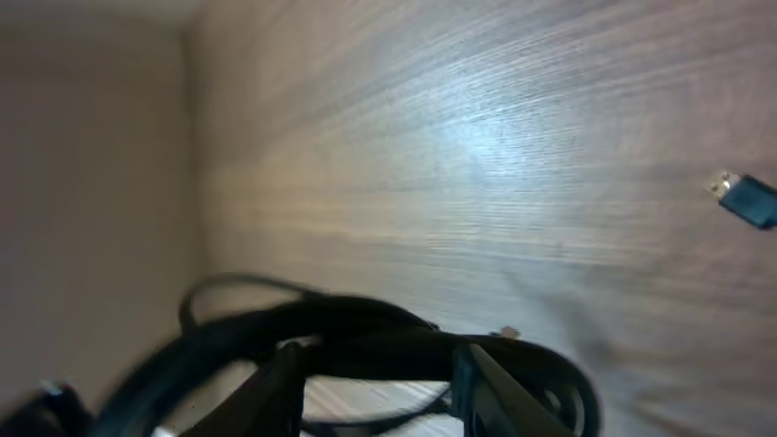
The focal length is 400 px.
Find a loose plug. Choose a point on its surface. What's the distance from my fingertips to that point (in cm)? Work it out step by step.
Where the fingertips would meet: pixel (383, 362), depth ~ 9.5 cm
Loose plug: pixel (743, 197), depth ~ 19.1 cm
Ahead = object depth - fingertip depth = 19.1 - 9.5 = 9.6 cm
Right of the fingertips ~ 17.6 cm
Down from the fingertips ~ -4.5 cm
Total distance = sqrt(ahead**2 + right**2 + down**2) = sqrt(9.6**2 + 17.6**2 + (-4.5)**2) = 20.5 cm
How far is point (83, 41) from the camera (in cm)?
66.3
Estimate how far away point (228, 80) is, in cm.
62.2
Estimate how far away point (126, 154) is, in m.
0.708
